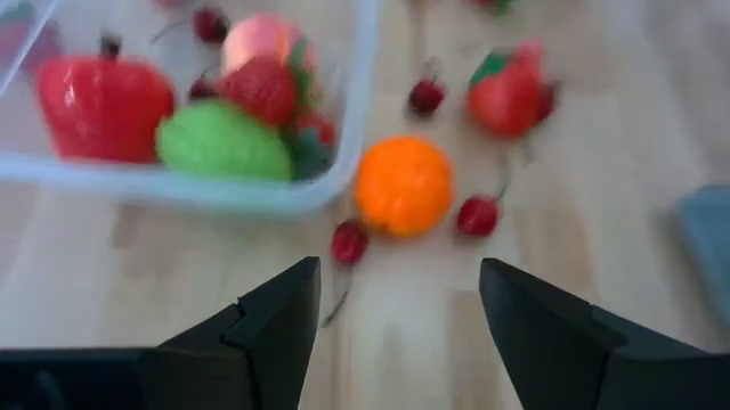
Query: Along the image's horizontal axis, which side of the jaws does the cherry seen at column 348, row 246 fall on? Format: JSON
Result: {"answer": "left"}
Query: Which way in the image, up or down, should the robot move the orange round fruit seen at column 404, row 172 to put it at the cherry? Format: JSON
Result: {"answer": "down"}
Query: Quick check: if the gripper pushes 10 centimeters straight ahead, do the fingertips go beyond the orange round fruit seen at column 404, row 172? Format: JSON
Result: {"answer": true}
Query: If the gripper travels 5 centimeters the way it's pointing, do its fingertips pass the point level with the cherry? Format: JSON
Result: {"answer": false}
